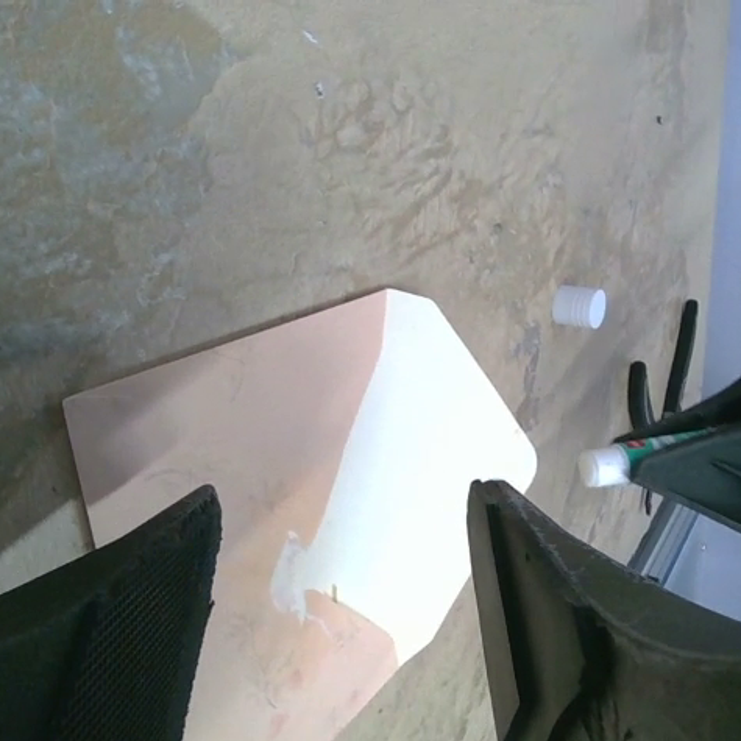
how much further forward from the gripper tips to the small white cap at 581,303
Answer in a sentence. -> It's 16.4 cm.
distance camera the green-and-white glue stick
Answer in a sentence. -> It's about 30.8 cm away.
